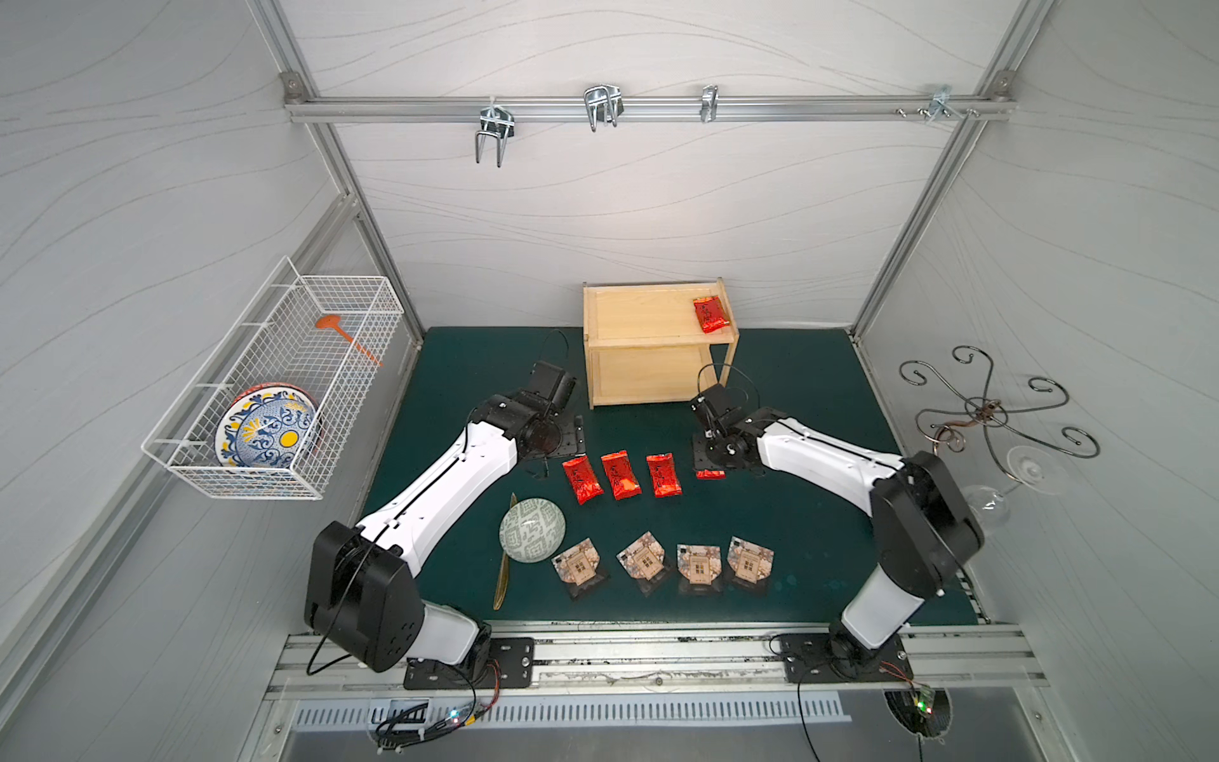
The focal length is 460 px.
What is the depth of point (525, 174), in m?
0.943
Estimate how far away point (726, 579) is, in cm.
83.3
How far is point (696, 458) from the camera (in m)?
0.830
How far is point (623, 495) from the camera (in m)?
0.935
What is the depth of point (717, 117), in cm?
80.0
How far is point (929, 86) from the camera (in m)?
0.825
